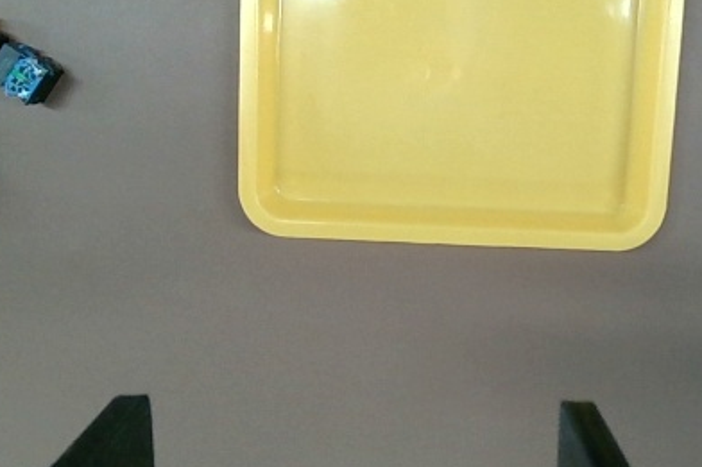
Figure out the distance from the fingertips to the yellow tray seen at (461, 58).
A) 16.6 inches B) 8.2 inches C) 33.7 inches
A) 16.6 inches
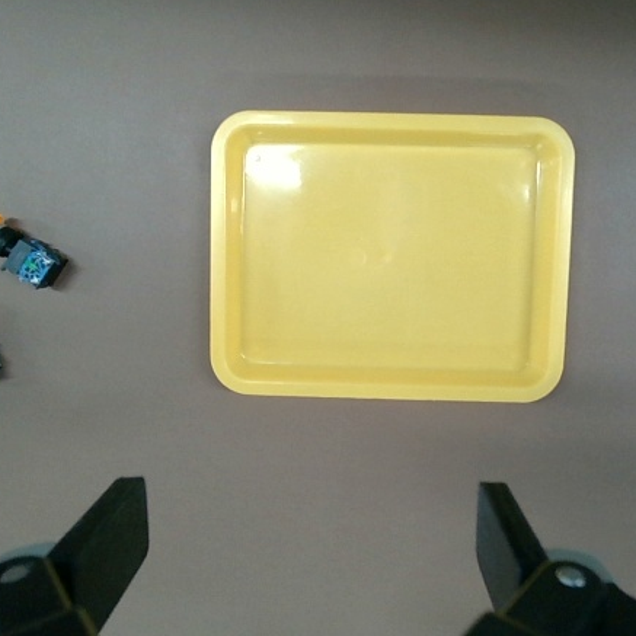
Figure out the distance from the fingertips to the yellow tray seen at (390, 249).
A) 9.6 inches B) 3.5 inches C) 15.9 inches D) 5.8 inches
C) 15.9 inches
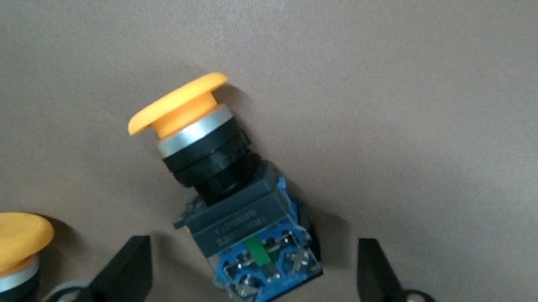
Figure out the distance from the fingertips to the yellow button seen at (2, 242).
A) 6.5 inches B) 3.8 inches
B) 3.8 inches
